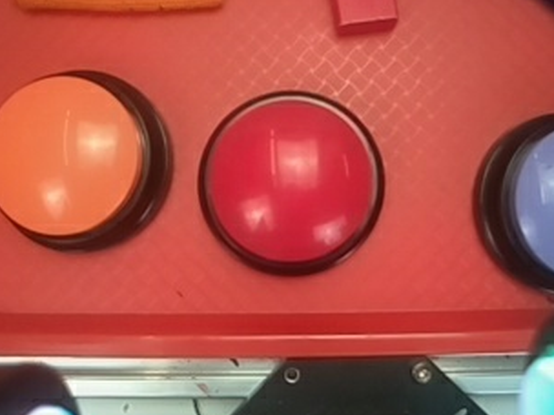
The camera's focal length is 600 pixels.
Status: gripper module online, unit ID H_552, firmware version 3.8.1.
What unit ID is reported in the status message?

H_552

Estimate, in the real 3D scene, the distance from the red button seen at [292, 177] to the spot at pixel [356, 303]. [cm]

That's roughly 7.1 cm.

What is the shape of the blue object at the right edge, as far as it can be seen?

Round and domed

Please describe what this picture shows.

Three large domed buttons with black bases, coloured orange, red and blue, rest on a textured red tray, with parts of a small red block and an orange object at the top and dark gripper parts at the bottom.

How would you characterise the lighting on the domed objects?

Overhead light produces bright, glossy reflections on their surfaces.

